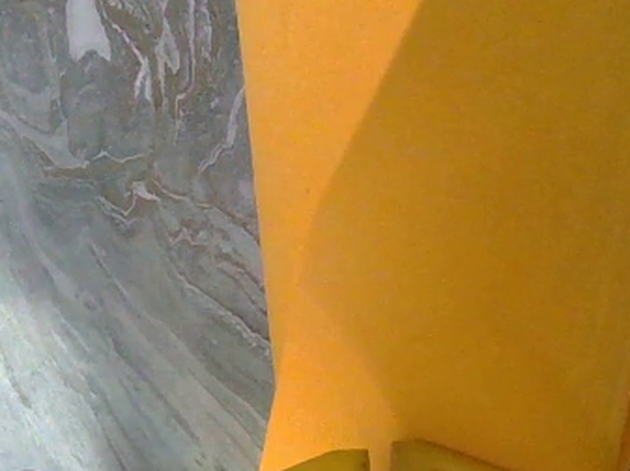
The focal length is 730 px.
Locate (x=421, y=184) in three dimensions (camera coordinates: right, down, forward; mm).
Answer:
(12, -6, 78)

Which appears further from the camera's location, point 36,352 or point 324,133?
point 36,352

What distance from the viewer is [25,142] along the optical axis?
200 mm

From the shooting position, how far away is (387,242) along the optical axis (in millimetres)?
85

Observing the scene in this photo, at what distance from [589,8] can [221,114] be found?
0.223 ft

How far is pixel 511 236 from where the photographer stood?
71 millimetres

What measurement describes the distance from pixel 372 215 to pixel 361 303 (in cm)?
1.2

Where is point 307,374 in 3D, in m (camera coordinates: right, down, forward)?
(-0.001, 0.020, 0.105)

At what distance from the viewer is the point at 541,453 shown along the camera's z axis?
0.075 metres

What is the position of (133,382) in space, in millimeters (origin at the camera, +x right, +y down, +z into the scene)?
(-42, 34, 176)

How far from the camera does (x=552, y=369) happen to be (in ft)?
0.233

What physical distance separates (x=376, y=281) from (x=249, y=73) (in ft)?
0.120

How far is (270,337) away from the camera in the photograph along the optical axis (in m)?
0.120

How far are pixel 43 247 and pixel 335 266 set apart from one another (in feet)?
0.456

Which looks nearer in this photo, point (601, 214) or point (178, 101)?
point (601, 214)

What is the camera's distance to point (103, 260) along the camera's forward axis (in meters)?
0.173

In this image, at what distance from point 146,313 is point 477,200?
0.103 meters

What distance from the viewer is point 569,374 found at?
2.75 inches

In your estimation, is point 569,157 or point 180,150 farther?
point 180,150

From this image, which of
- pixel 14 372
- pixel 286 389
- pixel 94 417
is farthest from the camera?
pixel 14 372

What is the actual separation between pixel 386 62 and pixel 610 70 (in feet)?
0.086

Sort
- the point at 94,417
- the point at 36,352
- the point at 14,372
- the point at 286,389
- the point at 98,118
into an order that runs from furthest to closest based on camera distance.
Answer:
the point at 14,372, the point at 36,352, the point at 94,417, the point at 98,118, the point at 286,389

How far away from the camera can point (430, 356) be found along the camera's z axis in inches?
3.28
